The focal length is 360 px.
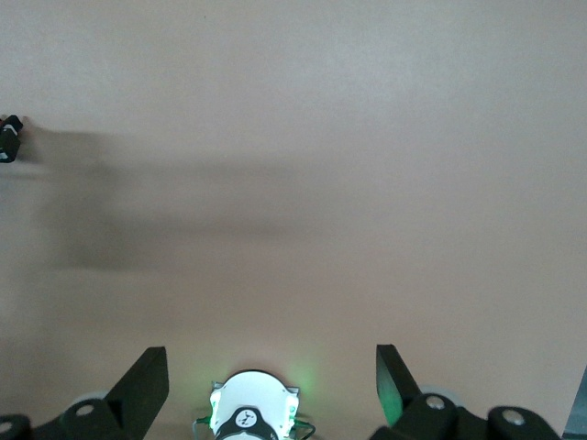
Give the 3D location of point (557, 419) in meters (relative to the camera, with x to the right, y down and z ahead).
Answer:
(0.568, 0.431, 0.767)

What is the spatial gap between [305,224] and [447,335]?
0.371 metres

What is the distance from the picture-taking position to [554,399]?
0.751 m

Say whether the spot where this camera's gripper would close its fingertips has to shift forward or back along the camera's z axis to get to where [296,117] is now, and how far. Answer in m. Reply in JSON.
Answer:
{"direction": "forward", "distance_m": 0.430}

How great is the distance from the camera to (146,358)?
0.444 feet

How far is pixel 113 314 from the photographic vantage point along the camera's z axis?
72.7 cm

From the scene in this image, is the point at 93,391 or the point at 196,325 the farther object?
the point at 93,391

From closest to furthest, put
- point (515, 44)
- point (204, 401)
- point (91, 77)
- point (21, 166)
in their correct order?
point (515, 44) < point (91, 77) < point (21, 166) < point (204, 401)

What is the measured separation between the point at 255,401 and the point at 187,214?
0.386 m

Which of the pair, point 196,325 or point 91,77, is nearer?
point 91,77

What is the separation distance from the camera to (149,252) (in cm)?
68.1

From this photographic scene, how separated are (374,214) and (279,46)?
32.4cm

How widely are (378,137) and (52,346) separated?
0.793 metres

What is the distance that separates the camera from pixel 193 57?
57.0 centimetres

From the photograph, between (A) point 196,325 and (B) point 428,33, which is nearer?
(B) point 428,33

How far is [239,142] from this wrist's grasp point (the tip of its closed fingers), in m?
0.494

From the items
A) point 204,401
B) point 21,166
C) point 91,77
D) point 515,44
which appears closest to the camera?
point 515,44

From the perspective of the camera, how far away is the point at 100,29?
56.3cm

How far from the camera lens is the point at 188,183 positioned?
0.635m

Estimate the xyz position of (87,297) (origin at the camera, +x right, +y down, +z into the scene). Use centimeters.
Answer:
(-42.4, 15.5, 71.7)

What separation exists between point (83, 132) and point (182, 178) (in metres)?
0.185

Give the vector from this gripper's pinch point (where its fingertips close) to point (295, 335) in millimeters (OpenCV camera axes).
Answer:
(11, 175, 561)

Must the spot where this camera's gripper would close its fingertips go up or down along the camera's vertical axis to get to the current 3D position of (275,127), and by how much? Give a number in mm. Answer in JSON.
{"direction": "up", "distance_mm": 218}

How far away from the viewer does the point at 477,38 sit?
547 mm

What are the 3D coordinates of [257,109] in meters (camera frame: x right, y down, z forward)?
(-0.064, -0.187, 0.592)

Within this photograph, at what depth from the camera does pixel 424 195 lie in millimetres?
626

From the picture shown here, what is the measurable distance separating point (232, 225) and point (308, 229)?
141 millimetres
